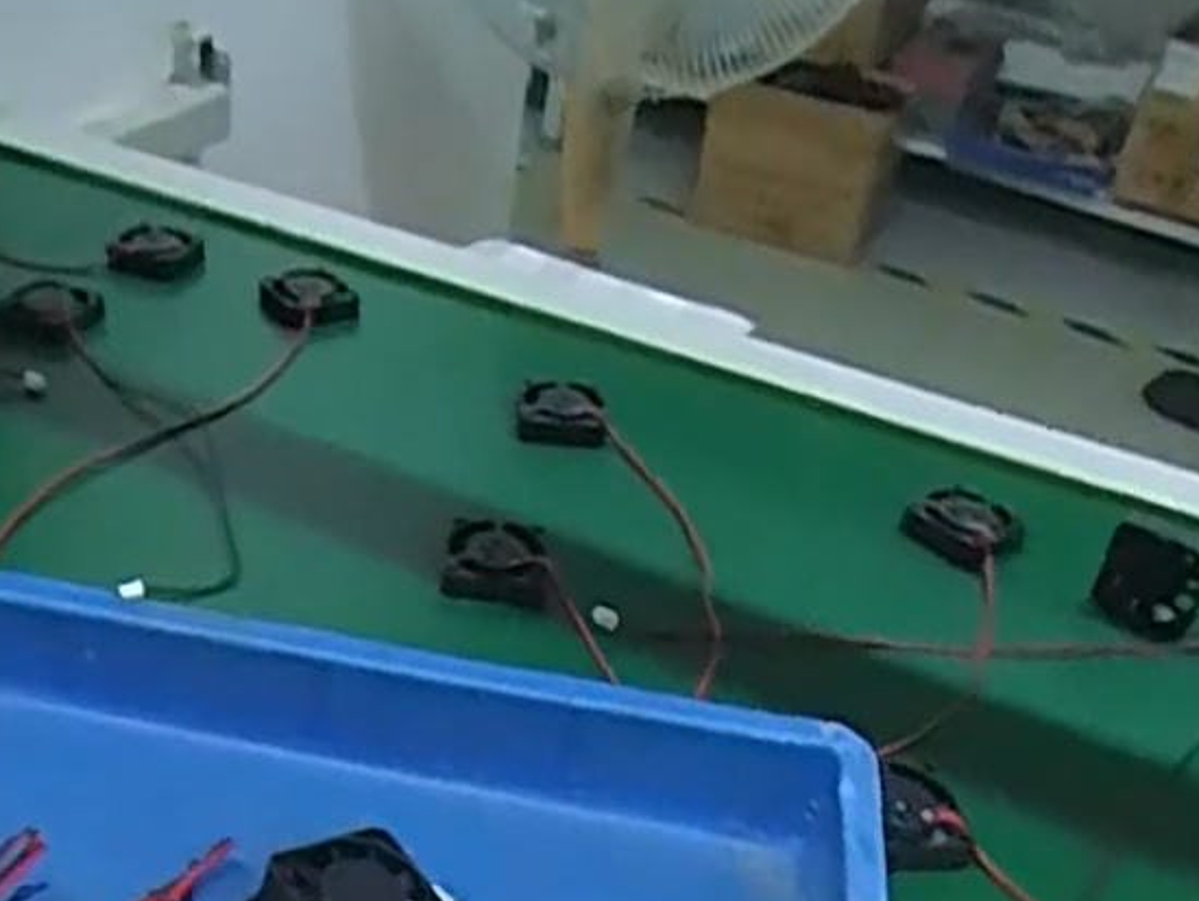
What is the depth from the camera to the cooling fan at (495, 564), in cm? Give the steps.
Edges: (438, 583), (552, 583)
True span across the view ≈ 4.5 cm
Apparent span = 552 - 438 = 114 px
Focal length ≈ 1470 px
Distance = focal length * true span / apparent span = 1470 * 4.5 / 114 = 58.0 cm
